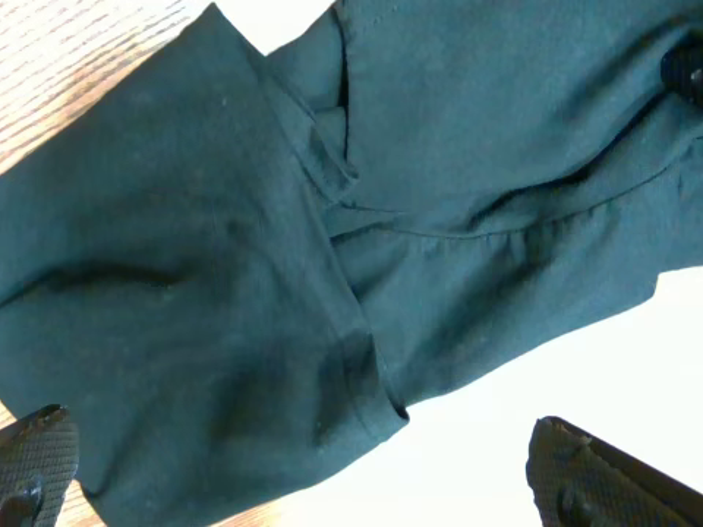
How far from the camera would you say the surface at (135, 416) is? Use cm.

approximately 24.5 cm

More than 10 cm between the camera and the surface at (621, 196)?

yes

What is the depth value of the surface at (172, 188)? Use cm.

approximately 20.9 cm

How far does the surface at (235, 469) lie from the point of view of this shot? Use cm.

approximately 24.9 cm

How much distance lies between the surface at (621, 196) and the surface at (172, 188), point to point? Use cm.

approximately 22.0 cm

Please report the distance between the lens and the surface at (223, 448). Use cm.

approximately 24.9 cm

Tell me how far into the scene the surface at (314, 300) sits, measured from the camera. Use cm.

approximately 24.1 cm

How far into the scene is the surface at (283, 397), counting from the camera? Use cm.

approximately 25.0 cm

